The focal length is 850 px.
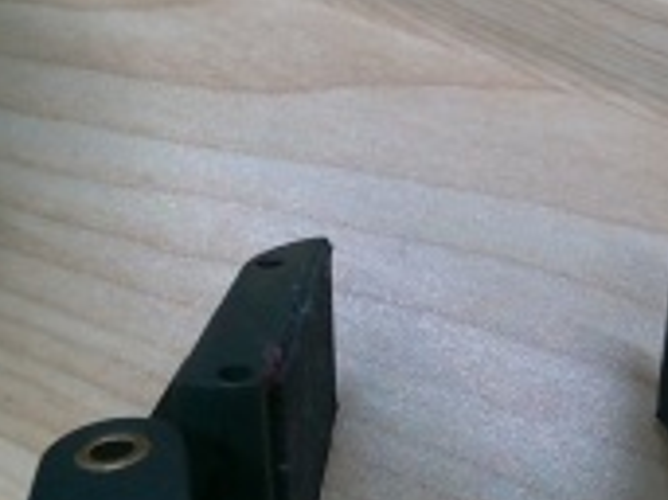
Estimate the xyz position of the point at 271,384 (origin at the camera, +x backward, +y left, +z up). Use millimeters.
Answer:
(-73, 5, -12)

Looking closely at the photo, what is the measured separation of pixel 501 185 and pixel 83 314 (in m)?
0.07

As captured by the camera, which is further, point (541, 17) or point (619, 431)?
point (541, 17)

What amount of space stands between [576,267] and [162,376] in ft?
0.21

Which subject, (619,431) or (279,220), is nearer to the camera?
(619,431)

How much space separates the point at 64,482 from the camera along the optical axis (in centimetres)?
6.4

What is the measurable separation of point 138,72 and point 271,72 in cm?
2.3

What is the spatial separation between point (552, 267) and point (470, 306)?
14mm

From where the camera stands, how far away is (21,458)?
0.12m

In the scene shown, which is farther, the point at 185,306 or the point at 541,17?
the point at 541,17

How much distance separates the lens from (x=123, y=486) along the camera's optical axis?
0.06m

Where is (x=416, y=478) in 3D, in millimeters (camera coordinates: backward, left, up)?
(-112, -11, -30)

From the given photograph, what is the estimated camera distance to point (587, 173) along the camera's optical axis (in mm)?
134

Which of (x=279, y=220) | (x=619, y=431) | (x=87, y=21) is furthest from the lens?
(x=87, y=21)

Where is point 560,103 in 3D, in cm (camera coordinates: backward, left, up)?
(-14.2, -3.9, 2.5)

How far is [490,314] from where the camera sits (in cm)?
12.3

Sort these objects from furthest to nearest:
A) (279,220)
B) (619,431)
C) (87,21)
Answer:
(87,21) > (279,220) > (619,431)

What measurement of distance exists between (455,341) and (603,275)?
2.5 cm

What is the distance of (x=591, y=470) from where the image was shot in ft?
0.36

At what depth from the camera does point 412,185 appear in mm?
137

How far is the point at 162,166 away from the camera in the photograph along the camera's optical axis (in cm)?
14.4

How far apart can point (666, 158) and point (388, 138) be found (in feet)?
0.15

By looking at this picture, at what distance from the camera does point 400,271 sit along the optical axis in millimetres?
129
